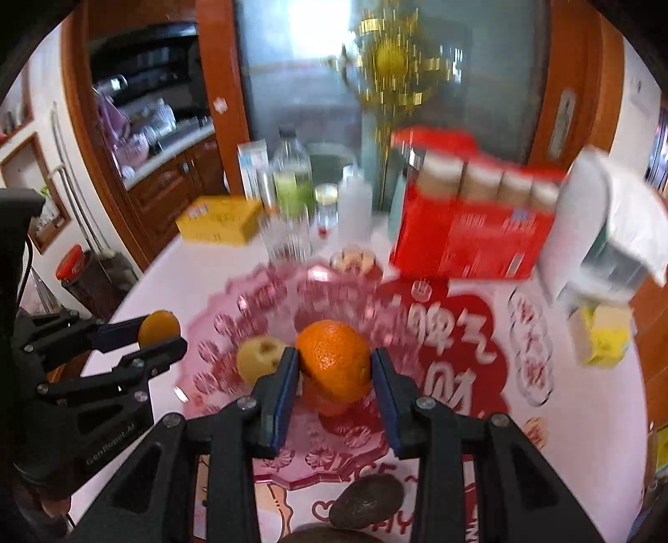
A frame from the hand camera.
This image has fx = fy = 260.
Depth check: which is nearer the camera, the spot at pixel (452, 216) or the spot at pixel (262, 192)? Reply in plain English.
The closer one is the spot at pixel (452, 216).
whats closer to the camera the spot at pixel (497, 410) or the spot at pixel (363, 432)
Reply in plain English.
The nearer one is the spot at pixel (363, 432).
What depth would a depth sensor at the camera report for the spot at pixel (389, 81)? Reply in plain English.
The camera is 34.1 cm from the spot at pixel (389, 81).
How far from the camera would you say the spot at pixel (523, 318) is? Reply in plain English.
It's about 34.9 cm away.
